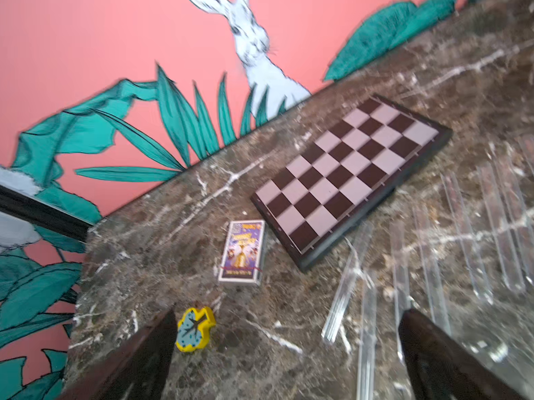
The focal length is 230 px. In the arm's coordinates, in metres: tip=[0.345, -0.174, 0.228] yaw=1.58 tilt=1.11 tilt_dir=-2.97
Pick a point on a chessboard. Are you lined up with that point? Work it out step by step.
Chessboard: at (368, 152)
Going straight down, the gripper lands at: (341, 347)
Offset right in the image ≈ 0.077 m
Offset up in the image ≈ 0.230 m
Image right, in the arm's axes = (cos(yaw), sin(yaw)) = (cos(1.58), sin(1.58)) = (-0.009, 1.000)
Image up, in the arm's axes = (-sin(yaw), cos(yaw)) = (-1.000, -0.009)
Move = offset right × image right + offset up × image up = 0.077 × (-0.009, 1.000) + 0.230 × (-1.000, -0.009) = (-0.231, 0.075) m
Goal = tip + move = (0.345, -0.174) + (-0.231, 0.075) = (0.114, -0.099) m
Length of the move = √((-0.231)² + 0.075²) = 0.243 m
Lined up (within 0.02 m)? 0.243 ≥ 0.02, so no
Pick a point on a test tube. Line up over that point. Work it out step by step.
Test tube: at (363, 235)
Going straight down, the gripper lands at: (341, 347)
Offset right in the image ≈ 0.048 m
Offset up in the image ≈ 0.122 m
Image right, in the arm's axes = (cos(yaw), sin(yaw)) = (cos(1.58), sin(1.58)) = (-0.009, 1.000)
Image up, in the arm's axes = (-sin(yaw), cos(yaw)) = (-1.000, -0.009)
Move = offset right × image right + offset up × image up = 0.048 × (-0.009, 1.000) + 0.122 × (-1.000, -0.009) = (-0.122, 0.047) m
Goal = tip + move = (0.345, -0.174) + (-0.122, 0.047) = (0.223, -0.127) m
Length of the move = √((-0.122)² + 0.047²) = 0.131 m
Lined up to begin with (within 0.02 m)? 0.131 ≥ 0.02, so no
